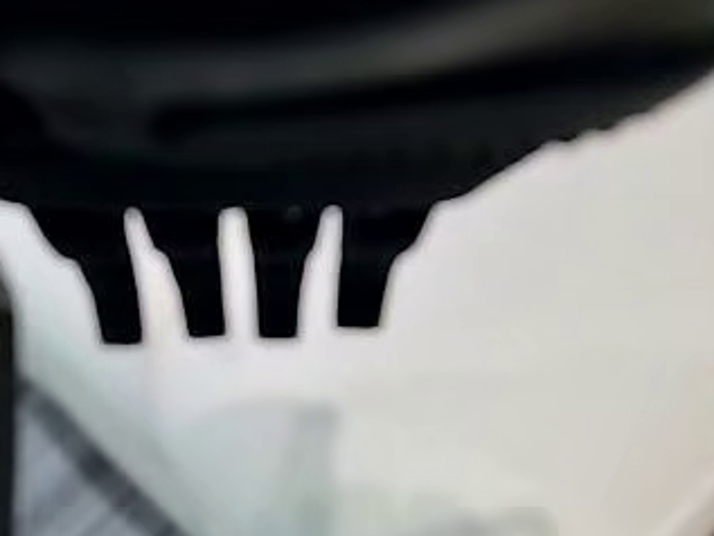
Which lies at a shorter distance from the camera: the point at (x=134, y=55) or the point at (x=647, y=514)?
point at (x=134, y=55)
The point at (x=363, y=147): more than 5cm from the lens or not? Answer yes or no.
Yes.
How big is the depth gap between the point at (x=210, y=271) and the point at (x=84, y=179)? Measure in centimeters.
4.6
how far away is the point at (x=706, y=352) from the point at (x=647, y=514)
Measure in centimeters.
6.1
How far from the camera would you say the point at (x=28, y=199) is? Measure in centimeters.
6.9
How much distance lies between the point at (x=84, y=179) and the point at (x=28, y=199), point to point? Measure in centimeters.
0.8
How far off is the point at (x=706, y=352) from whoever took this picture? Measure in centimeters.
24.2
